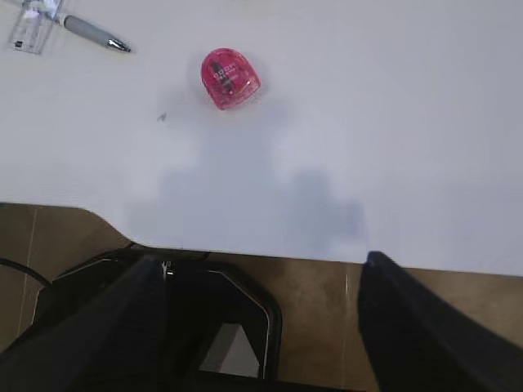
Estimate the distance between the fingertips and the pink sharpener @ (230, 79). (in cm)
Estimated at 19.3 cm.
